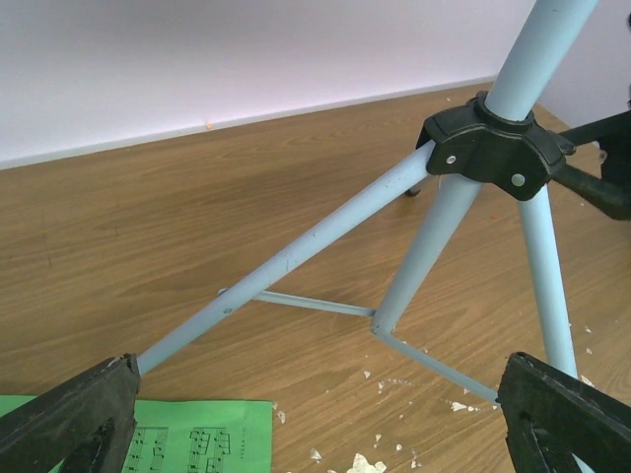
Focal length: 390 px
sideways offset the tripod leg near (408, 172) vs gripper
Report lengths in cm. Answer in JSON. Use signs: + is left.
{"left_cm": -4.3}
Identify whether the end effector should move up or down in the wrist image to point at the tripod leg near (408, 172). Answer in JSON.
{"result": "up"}
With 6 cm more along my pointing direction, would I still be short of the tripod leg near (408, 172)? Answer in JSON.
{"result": true}
